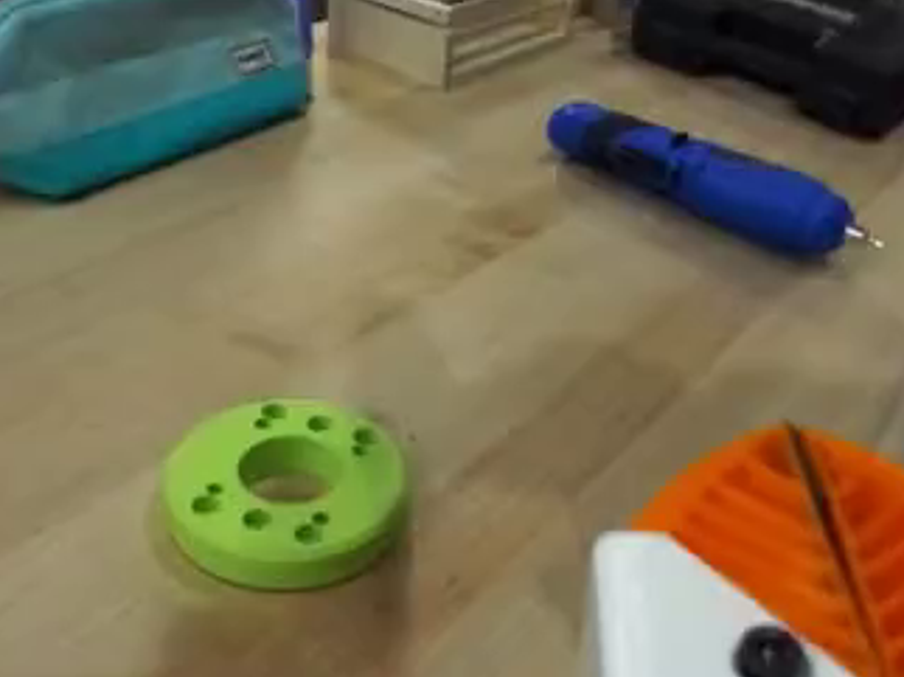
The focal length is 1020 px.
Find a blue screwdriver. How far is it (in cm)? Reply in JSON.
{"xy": [708, 178], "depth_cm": 62.8}
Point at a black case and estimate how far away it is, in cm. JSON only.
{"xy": [807, 29], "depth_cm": 80.8}
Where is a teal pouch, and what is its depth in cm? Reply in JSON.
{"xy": [116, 71], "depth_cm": 56.5}
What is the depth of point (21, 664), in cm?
32.3
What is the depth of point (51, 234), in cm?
52.3
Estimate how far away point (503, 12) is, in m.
0.805
